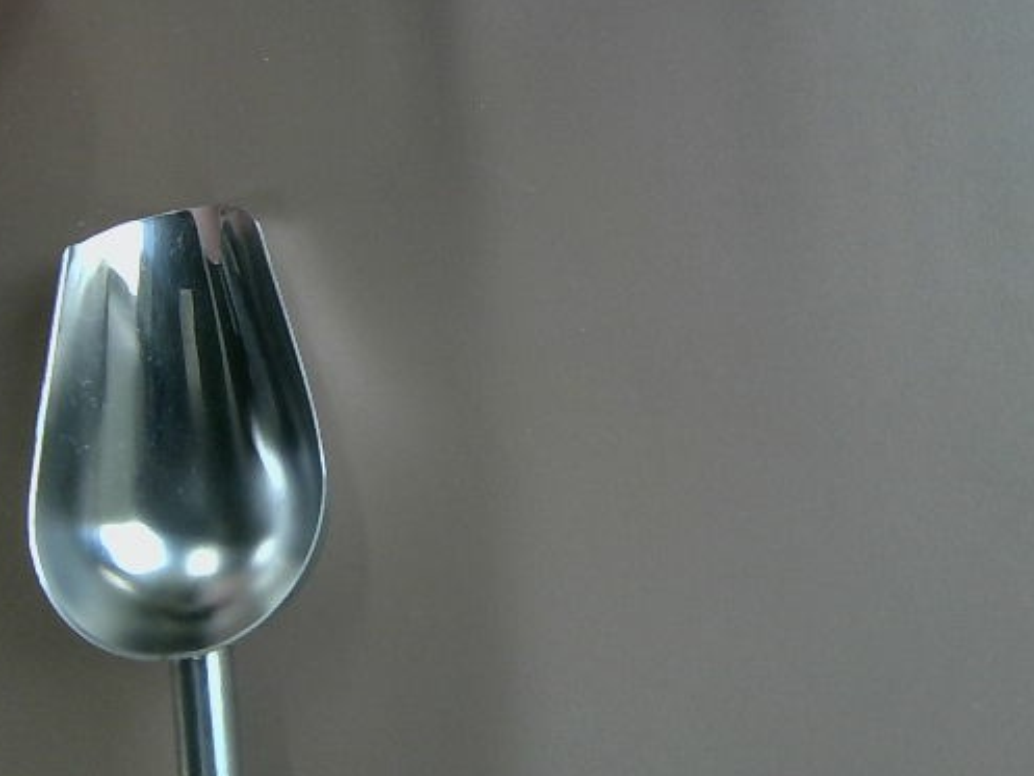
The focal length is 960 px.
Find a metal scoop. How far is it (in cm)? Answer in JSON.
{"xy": [175, 477], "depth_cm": 31.7}
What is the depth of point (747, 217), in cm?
33.1
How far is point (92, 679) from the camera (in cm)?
34.2
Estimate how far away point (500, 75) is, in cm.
33.8
